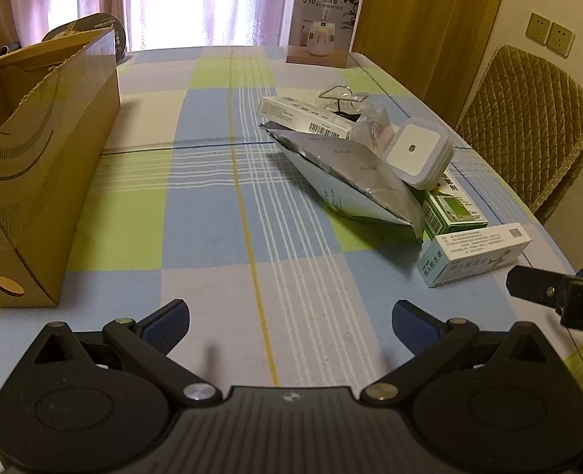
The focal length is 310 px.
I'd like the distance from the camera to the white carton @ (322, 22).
51.4 cm.
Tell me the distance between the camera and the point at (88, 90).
24.6 cm.
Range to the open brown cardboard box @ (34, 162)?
15.2 cm.
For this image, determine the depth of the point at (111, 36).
28.9 cm.
